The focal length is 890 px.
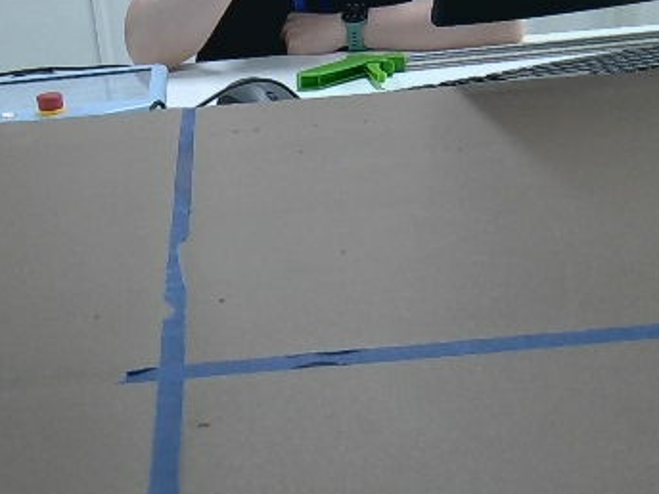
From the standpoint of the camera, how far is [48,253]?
44.4 centimetres

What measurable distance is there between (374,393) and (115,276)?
15.8cm

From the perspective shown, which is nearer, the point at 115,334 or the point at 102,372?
the point at 102,372

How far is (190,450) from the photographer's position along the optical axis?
0.287 m

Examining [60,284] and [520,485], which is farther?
[60,284]

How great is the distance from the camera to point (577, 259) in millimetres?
419

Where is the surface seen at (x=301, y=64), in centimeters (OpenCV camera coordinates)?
(-4.2, -26.4, 131.2)

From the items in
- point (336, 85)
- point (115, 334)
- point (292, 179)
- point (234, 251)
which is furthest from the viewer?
point (336, 85)

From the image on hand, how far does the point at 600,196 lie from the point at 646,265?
0.288 ft

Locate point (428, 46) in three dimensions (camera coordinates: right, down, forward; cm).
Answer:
(14.0, -28.8, 133.2)

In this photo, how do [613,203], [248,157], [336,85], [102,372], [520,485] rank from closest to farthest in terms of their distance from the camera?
[520,485], [102,372], [613,203], [248,157], [336,85]

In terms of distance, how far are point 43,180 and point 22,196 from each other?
0.028m

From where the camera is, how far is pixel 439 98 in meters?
0.691

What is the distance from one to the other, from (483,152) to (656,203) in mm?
121

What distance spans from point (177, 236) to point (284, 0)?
3.361ft

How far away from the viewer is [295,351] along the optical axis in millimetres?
347

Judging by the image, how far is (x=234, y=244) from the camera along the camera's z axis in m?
0.448

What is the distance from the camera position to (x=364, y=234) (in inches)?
17.94

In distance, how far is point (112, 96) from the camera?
105.4 centimetres

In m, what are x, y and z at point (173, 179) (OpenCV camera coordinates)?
(-0.097, -0.042, 0.546)

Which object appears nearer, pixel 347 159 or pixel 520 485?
pixel 520 485

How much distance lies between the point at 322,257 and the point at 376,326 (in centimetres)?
7.4

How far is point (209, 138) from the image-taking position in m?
0.621
